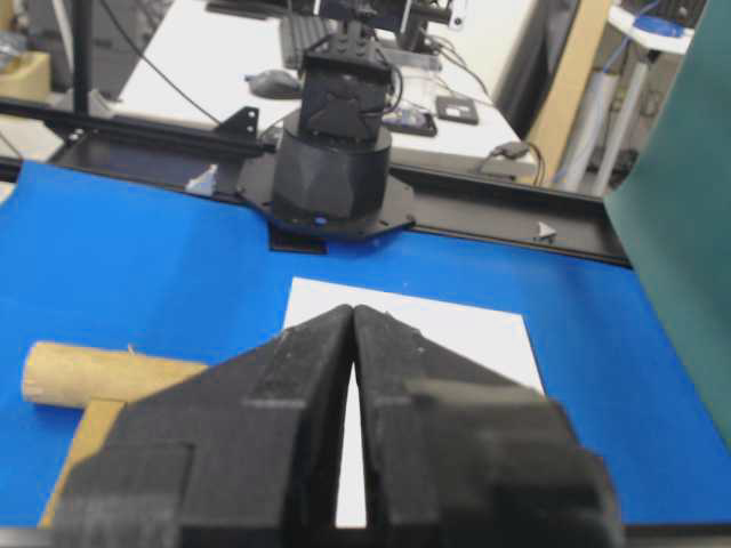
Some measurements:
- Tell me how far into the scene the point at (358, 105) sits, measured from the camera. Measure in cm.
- 61.7 cm
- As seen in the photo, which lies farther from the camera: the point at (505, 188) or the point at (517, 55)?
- the point at (517, 55)
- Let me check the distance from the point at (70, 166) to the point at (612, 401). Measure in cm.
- 57.4 cm
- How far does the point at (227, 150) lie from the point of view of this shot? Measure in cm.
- 82.1 cm
